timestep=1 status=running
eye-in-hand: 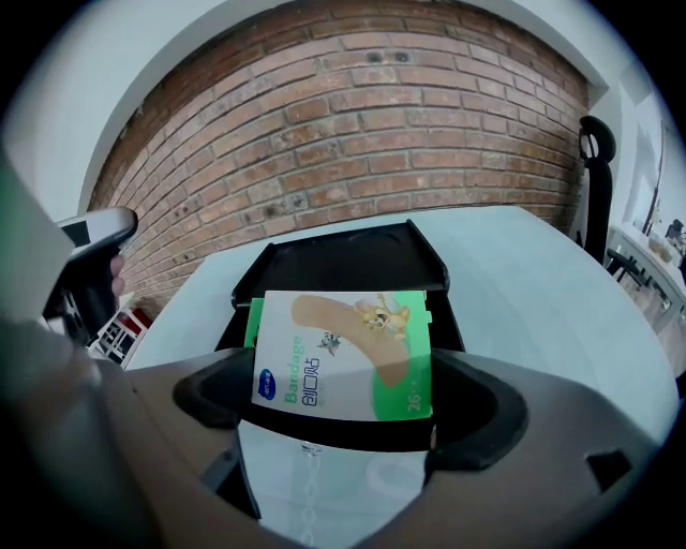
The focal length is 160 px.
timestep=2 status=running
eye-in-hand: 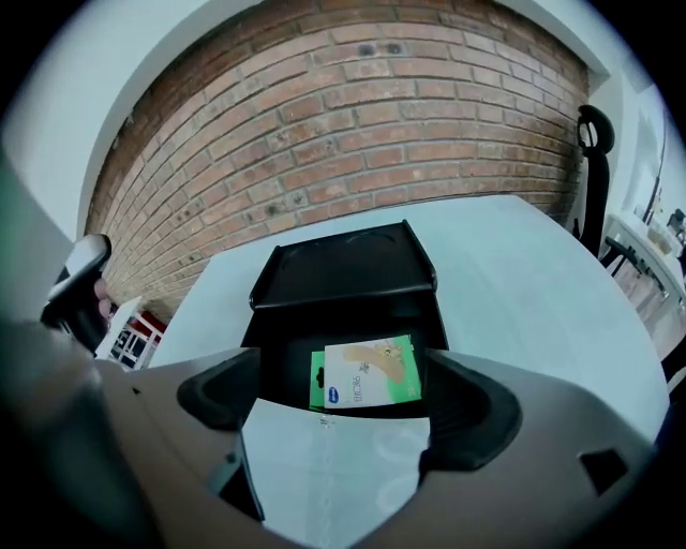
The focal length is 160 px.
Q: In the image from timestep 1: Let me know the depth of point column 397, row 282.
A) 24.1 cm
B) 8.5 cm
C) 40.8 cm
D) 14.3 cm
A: D
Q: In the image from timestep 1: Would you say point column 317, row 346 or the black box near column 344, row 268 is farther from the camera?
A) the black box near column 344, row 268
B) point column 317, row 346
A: A
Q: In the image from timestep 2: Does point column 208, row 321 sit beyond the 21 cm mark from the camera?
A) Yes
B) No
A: A
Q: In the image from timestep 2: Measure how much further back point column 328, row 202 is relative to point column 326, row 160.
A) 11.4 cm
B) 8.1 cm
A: B
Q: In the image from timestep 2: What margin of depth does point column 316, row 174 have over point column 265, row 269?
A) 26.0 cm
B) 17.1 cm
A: B
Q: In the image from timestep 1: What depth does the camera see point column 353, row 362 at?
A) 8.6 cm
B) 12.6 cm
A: A
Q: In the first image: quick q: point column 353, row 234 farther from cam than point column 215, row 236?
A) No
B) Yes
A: A
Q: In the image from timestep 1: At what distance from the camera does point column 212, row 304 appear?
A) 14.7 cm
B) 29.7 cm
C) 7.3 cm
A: B
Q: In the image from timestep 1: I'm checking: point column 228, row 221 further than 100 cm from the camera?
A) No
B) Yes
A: A
